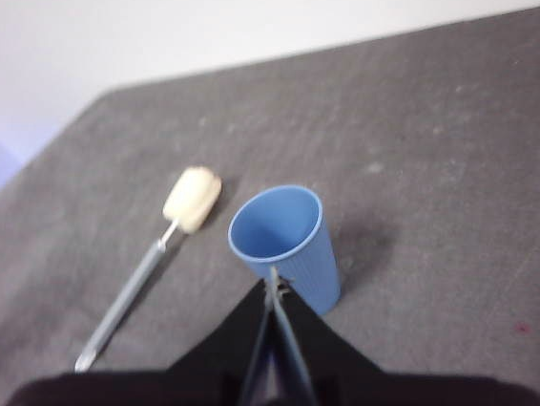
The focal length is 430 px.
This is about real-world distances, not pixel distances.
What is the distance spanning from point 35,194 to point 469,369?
75.2 centimetres

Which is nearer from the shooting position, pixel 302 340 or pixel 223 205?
pixel 302 340

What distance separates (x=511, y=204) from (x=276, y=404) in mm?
354

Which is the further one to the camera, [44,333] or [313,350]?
[44,333]

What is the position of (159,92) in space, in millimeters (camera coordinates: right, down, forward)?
(-232, -233, 911)

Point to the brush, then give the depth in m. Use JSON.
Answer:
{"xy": [152, 266], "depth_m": 0.515}

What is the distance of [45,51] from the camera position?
1008 mm

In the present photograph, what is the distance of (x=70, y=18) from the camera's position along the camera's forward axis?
912 millimetres

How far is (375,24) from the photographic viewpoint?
704mm

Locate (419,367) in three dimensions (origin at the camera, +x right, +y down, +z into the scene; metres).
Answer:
(0.115, 0.127, 0.333)

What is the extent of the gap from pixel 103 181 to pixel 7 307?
23.8 cm

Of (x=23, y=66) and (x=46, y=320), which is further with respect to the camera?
(x=23, y=66)

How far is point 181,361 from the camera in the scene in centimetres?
8.3

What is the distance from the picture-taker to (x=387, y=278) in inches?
15.59

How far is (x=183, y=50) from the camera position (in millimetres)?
876

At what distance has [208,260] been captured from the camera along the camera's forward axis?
502 millimetres

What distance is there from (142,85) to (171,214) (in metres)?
0.551

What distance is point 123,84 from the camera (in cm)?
100.5

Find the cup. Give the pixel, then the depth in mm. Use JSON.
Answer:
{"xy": [284, 241], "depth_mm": 414}
